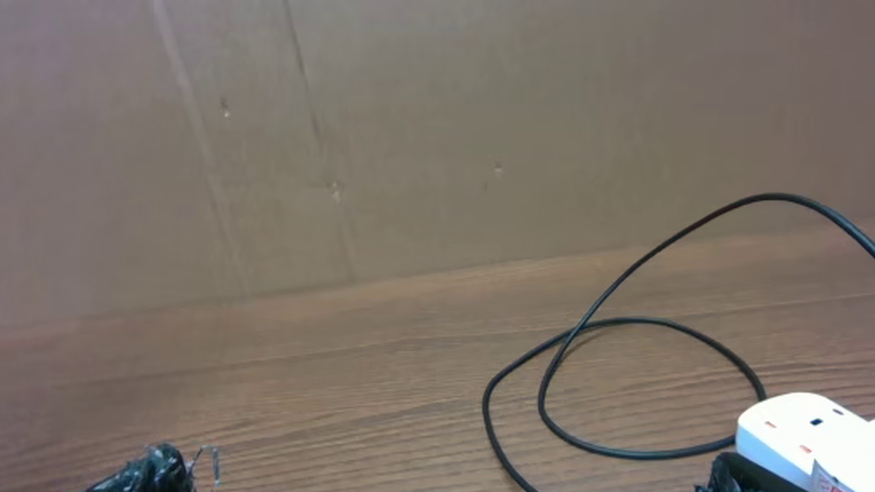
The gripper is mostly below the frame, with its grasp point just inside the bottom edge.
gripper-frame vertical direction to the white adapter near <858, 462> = down
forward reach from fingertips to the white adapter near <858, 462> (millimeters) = 116
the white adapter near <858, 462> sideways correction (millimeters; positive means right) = 188
